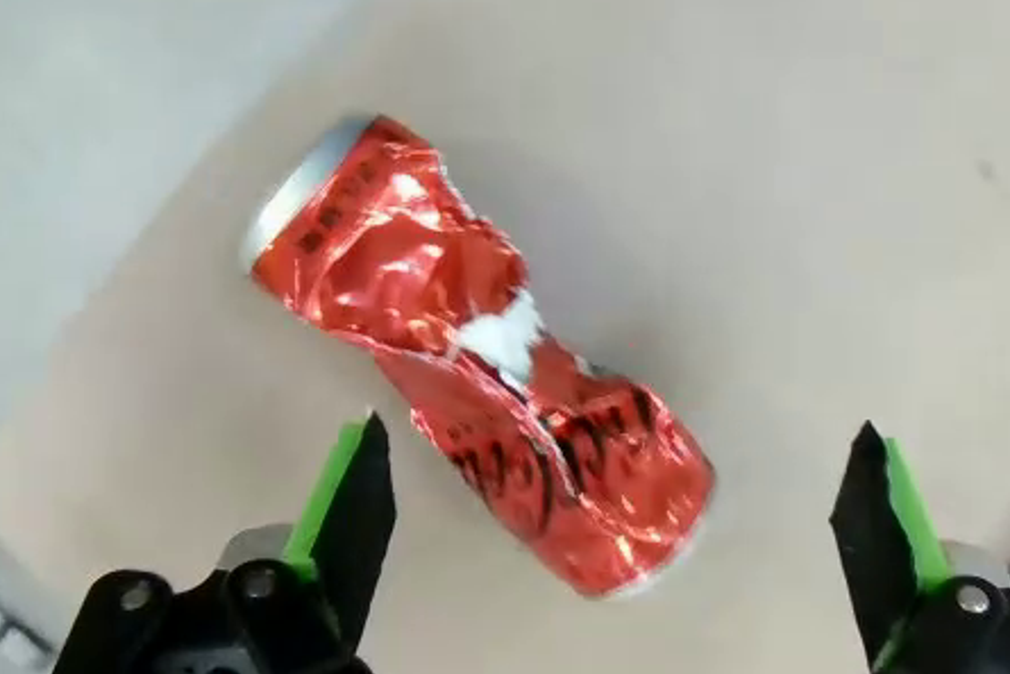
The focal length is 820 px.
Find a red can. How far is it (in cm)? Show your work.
Location: (477, 366)
Endpoints: (297, 169), (681, 546)
Span in pixels = √((681 - 297)² + (546 - 169)²) = 538 px
Actual span ≈ 12.6 cm
Depth = focal length · actual span / span in pixels = 820 · 12.6 / 538 = 19.2 cm
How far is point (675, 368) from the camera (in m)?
0.24
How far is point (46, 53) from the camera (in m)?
1.00
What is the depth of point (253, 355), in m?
0.22
